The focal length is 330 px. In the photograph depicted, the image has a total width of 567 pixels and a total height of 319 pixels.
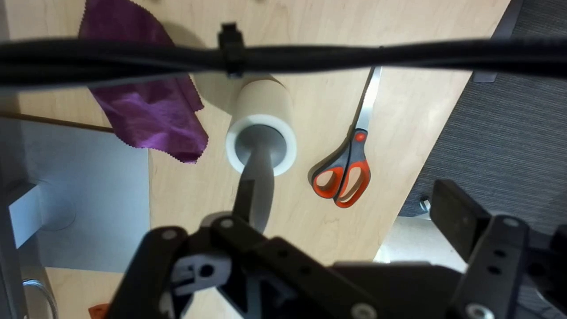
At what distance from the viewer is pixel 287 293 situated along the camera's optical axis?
8.2cm

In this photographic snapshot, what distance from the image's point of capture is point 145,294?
83 mm

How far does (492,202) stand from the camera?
1430 millimetres

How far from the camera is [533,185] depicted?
1.384 meters

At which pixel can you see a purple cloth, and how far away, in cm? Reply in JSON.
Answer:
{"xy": [150, 114], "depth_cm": 38.2}

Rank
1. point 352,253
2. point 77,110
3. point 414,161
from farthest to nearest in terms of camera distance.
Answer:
point 352,253 > point 414,161 > point 77,110

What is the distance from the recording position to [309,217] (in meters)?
0.472

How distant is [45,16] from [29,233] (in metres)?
0.270

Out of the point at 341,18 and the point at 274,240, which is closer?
the point at 274,240

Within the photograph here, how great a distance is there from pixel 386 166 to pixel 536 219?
4.857 feet

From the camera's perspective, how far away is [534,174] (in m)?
1.357

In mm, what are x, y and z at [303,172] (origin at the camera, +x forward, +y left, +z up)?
(433, -26, -17)

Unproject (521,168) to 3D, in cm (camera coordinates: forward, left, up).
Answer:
(134.0, -98.2, -3.6)

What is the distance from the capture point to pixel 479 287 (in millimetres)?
77

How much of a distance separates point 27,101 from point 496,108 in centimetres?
137.0

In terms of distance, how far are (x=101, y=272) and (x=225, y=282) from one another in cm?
49.9

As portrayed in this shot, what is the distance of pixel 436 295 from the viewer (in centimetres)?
8.5

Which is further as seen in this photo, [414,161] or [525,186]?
[525,186]
